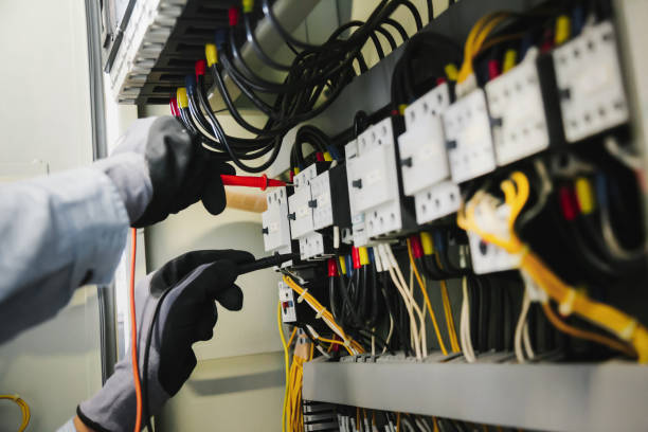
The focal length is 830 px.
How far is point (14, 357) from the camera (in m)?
1.340
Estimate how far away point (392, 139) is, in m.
0.996
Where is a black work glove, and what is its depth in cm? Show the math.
Pixel: (164, 172)
Edge pixels: (96, 162), (223, 189)
Span in the image = sqrt((223 - 96)^2 + (189 - 162)^2) = 130 px
Actual span ≈ 15.4 cm
Depth = focal length * actual span / span in the image = 830 * 15.4 / 130 = 98.3 cm
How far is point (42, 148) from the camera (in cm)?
144.4
